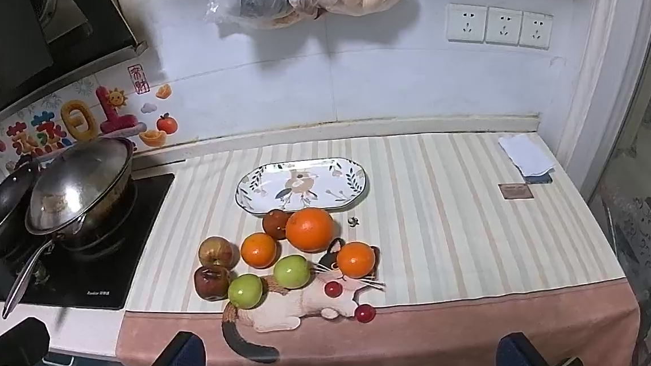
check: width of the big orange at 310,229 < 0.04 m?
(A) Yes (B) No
B
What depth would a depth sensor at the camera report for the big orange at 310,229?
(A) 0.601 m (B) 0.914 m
A
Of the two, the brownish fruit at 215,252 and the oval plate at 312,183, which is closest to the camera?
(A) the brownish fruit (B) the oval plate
A
